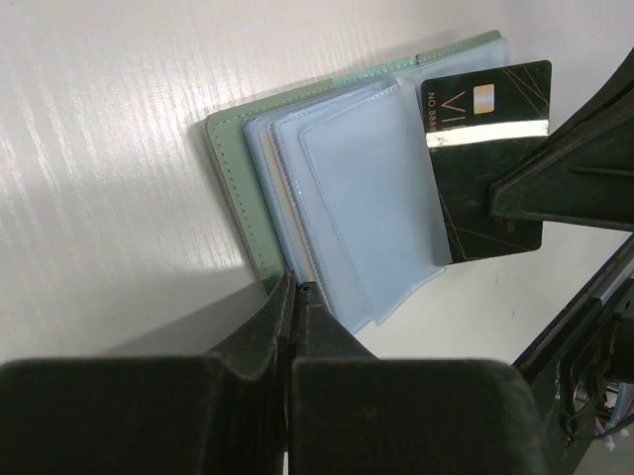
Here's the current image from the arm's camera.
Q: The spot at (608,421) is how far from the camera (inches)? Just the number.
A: 16.2
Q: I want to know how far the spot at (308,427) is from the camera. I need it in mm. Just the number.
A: 30
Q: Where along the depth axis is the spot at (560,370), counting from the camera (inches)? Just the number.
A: 13.0
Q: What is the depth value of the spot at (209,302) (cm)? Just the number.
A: 13.6
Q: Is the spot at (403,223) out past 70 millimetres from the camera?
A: Yes
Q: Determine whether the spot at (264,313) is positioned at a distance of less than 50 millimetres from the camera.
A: No
